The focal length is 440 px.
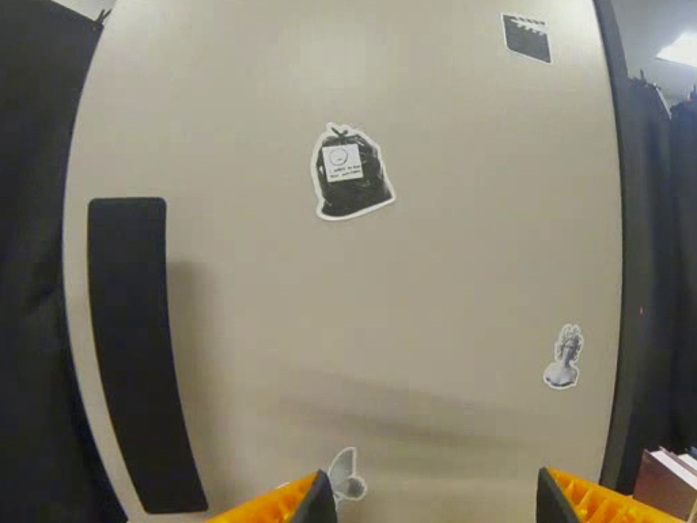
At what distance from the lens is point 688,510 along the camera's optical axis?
34.6 cm

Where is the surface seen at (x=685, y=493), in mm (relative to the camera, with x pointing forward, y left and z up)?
(362, -404, -335)

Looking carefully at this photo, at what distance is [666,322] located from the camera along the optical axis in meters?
1.09

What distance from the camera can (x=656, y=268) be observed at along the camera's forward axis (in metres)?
1.15

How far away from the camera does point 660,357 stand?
1.06m

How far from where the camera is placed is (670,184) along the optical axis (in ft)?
4.10

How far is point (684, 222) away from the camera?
114.9 cm

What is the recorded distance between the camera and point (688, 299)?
3.500 ft

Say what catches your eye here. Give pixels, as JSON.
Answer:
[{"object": "shut cabinet door", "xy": [363, 300]}]

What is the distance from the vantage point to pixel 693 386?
3.158 feet
